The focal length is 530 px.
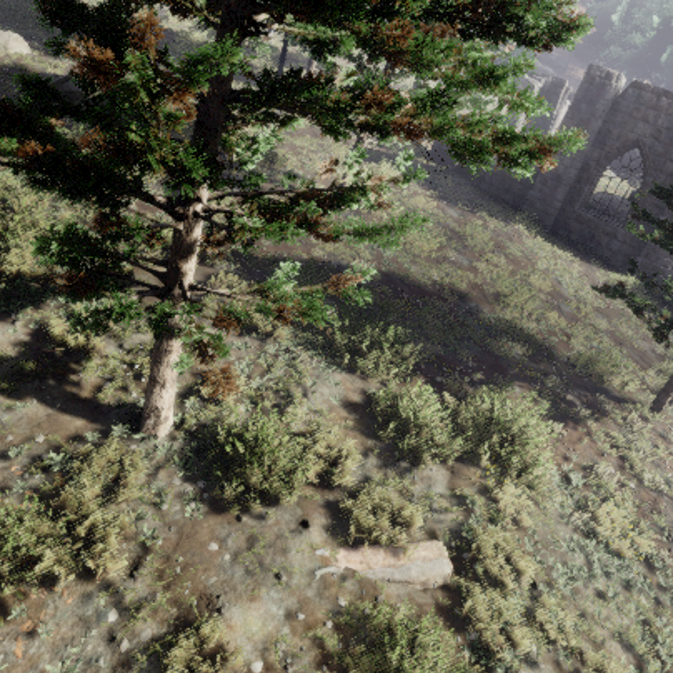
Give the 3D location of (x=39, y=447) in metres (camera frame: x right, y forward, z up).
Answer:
(-3.67, 7.15, -1.32)

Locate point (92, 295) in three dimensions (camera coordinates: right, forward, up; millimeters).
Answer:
(-2570, 5866, 469)

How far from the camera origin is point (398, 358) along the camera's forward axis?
10481 millimetres

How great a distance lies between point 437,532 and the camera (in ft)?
25.3

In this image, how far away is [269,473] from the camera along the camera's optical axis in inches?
292

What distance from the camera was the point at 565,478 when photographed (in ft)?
31.4

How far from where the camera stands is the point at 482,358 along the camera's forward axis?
38.4 feet

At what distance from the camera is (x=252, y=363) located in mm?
9261

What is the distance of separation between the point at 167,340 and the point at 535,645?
5.90 metres

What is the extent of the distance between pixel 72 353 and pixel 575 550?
808cm

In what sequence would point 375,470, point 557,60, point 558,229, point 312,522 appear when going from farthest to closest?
point 557,60, point 558,229, point 375,470, point 312,522

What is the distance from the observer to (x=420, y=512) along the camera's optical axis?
7464mm

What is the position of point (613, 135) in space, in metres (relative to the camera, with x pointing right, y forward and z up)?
(10.41, 18.52, 7.53)

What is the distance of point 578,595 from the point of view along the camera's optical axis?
7446mm

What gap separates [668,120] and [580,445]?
14027mm

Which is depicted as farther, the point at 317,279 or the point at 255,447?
the point at 317,279

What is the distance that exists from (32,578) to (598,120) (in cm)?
2066

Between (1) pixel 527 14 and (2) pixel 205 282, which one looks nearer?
(1) pixel 527 14

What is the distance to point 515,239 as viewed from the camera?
58.4 feet

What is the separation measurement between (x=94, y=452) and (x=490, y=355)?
26.6 ft

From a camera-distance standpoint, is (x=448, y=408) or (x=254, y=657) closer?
(x=254, y=657)

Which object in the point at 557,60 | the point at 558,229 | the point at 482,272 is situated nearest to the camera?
the point at 482,272

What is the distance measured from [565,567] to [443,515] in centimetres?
184
